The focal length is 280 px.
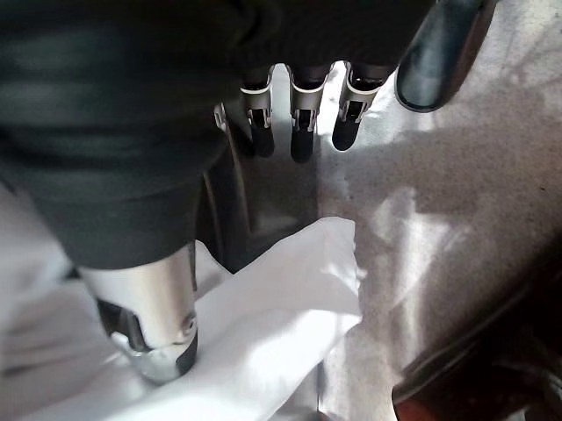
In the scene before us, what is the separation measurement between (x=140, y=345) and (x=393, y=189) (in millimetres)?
440

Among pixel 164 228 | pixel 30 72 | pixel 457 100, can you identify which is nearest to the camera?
pixel 30 72

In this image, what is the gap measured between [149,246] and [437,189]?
459 mm

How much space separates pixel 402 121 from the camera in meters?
0.422

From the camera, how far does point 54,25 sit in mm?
37

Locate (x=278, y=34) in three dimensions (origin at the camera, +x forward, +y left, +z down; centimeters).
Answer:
(6.4, -0.3, -4.3)

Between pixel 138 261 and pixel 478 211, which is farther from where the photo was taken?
pixel 478 211

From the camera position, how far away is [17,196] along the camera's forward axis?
0.108 meters

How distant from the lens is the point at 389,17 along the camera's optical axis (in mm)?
66

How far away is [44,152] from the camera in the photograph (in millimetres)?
49

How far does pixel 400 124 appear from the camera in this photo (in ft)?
1.388

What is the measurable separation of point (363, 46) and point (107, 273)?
0.281ft

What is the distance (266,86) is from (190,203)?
0.304 feet

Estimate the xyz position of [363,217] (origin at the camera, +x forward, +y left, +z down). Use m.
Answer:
(0.454, -0.158, -0.011)

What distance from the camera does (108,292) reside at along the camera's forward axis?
68mm

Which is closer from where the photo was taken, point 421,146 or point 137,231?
point 137,231

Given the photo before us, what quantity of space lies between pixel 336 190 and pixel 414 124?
14.7 cm

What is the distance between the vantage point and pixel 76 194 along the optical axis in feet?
0.172

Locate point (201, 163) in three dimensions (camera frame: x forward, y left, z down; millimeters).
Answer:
(61, 15, -13)

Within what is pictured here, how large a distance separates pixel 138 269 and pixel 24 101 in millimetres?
38

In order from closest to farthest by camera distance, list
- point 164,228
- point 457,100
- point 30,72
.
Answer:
point 30,72 < point 164,228 < point 457,100

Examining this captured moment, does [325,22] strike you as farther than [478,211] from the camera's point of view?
No

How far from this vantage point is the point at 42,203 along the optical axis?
55mm
